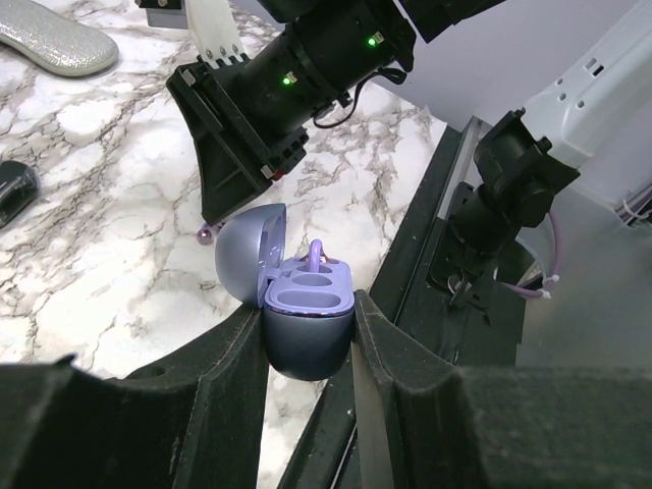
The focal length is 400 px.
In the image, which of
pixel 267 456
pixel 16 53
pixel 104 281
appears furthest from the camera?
pixel 16 53

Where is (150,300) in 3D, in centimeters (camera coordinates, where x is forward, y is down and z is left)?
(30.4, 3.9, 13.7)

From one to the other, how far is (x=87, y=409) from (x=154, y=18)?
30.1 centimetres

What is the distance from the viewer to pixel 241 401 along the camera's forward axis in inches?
3.81

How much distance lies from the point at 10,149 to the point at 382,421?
41.7 cm

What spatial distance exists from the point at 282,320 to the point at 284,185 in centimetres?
33.6

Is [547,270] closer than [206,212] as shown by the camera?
No

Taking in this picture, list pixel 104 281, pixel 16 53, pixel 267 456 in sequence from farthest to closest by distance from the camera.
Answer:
1. pixel 16 53
2. pixel 104 281
3. pixel 267 456

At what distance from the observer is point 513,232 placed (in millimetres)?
427

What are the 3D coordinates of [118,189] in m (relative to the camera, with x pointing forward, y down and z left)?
(0.357, -0.053, 0.189)

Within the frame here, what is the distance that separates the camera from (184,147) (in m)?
0.42

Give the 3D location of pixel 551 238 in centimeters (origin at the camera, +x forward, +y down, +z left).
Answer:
(53.9, -1.4, -30.3)

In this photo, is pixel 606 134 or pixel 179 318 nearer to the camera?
pixel 179 318

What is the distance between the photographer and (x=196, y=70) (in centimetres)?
25.6

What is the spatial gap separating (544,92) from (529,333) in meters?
0.24

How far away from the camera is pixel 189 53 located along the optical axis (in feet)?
1.73

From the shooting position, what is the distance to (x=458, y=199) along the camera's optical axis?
20.22 inches

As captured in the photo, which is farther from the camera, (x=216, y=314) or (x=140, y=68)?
(x=140, y=68)

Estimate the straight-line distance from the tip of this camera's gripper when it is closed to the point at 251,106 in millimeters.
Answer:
176

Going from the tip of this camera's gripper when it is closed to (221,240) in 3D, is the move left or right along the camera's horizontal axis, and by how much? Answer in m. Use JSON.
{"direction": "left", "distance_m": 0.024}

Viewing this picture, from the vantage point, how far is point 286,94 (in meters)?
0.26

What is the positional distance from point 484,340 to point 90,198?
15.14 inches

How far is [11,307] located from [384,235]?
328 millimetres

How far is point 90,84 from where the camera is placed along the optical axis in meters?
0.43

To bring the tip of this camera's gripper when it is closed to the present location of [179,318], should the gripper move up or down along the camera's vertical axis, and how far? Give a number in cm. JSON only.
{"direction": "down", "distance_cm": 3.4}

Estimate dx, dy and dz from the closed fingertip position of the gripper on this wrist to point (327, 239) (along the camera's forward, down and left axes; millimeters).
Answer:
(254, -28, -5)

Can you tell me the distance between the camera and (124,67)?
1.526ft
